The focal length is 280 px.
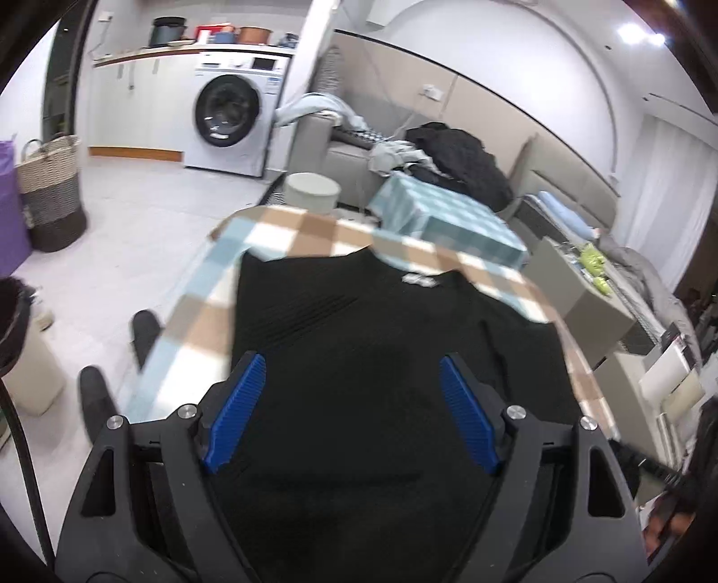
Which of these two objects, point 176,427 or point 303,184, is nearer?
point 176,427

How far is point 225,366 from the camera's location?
9.14 inches

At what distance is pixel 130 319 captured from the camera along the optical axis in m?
0.702

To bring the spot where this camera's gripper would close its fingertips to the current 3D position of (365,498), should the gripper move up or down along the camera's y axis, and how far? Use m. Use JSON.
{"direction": "down", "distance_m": 0.116}

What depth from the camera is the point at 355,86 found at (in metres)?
1.848

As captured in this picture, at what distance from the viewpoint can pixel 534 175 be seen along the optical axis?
7.750 ft

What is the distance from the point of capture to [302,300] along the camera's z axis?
0.964ft

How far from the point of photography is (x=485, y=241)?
3.523ft

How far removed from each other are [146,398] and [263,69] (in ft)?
6.040

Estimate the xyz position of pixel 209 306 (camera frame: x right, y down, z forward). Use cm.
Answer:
(-15.7, 2.4, 27.8)

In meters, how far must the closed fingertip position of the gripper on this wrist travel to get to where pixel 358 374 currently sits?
0.120

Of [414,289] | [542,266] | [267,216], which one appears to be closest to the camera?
[414,289]

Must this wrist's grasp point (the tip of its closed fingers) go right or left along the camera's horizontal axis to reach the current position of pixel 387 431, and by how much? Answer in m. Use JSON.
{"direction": "right", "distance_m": 0.029}

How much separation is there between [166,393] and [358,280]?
10.09 inches

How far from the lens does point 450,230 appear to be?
104.0 cm

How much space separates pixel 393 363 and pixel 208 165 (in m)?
1.945

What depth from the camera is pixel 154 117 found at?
1356 millimetres

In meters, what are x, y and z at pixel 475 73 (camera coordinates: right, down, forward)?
(1.165, -1.979, 1.842)

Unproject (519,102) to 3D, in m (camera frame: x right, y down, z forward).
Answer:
(1.722, -1.866, 1.996)

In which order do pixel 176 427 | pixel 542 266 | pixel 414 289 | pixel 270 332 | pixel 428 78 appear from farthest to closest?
1. pixel 428 78
2. pixel 542 266
3. pixel 414 289
4. pixel 270 332
5. pixel 176 427

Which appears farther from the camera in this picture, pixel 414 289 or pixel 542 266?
pixel 542 266

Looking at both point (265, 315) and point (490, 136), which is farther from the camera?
point (490, 136)

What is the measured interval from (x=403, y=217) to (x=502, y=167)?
6.920ft

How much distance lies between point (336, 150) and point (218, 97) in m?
0.898

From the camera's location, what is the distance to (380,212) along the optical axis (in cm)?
149.9

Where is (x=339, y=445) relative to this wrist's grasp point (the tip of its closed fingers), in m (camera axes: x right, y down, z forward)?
(-0.009, 0.086, 0.053)

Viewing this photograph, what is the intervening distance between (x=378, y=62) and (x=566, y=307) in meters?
2.284
